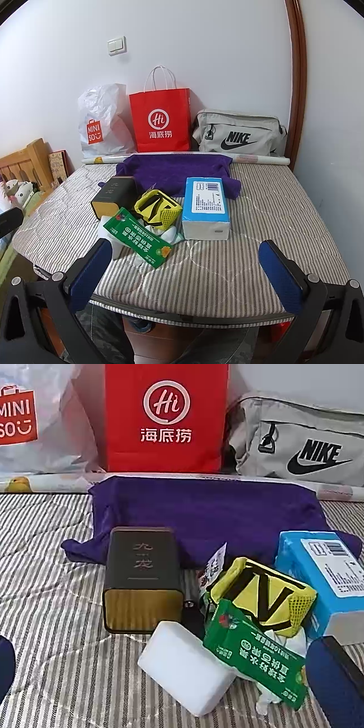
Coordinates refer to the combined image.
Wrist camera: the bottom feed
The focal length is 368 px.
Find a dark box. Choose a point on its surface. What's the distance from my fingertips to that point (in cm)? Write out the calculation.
Where the fingertips would meet: pixel (160, 631), depth ≈ 13.1 cm
Dark box: pixel (143, 578), depth ≈ 36.2 cm
Forward = object depth − fingertip depth = 36.2 − 13.1 = 23.1 cm
Right of the fingertips ≈ -1.7 cm
Down from the fingertips ≈ 0.8 cm
Distance = √(forward² + right² + down²) = √(23.1² + (-1.7)² + 0.8²) = 23.2 cm
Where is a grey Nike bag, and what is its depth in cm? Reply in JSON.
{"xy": [308, 447], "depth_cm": 66.6}
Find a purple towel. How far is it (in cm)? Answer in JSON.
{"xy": [203, 513], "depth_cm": 60.5}
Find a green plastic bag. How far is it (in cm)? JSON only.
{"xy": [257, 656], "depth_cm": 30.2}
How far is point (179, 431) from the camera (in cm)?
67.5
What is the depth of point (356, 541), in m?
0.481
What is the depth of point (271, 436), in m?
0.677
